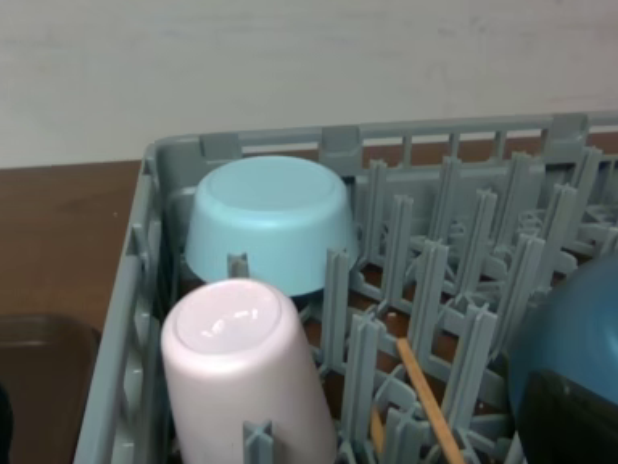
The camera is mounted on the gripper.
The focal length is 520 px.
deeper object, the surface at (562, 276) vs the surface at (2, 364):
The surface at (562, 276).
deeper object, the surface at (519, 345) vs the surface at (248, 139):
The surface at (248, 139).
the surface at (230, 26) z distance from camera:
0.543 metres.
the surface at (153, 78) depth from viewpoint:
0.555 metres.
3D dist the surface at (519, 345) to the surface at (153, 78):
0.453 metres.
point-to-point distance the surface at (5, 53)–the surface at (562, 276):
0.558 metres.
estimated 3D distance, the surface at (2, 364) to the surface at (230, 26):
0.395 metres.
